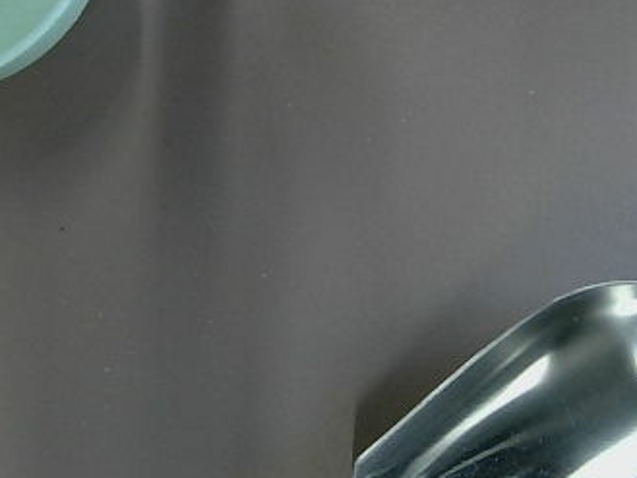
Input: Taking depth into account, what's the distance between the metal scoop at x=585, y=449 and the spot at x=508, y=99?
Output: Straight line: 5.1 inches.
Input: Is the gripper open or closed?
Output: Can't tell, no jaws clearly visible
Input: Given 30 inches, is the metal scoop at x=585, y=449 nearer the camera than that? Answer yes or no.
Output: Yes
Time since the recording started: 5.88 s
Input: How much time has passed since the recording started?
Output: 5.88 s
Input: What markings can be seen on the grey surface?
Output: It is mostly plain, with a few tiny pale specks scattered over it.
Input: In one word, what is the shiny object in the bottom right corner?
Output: Scoop
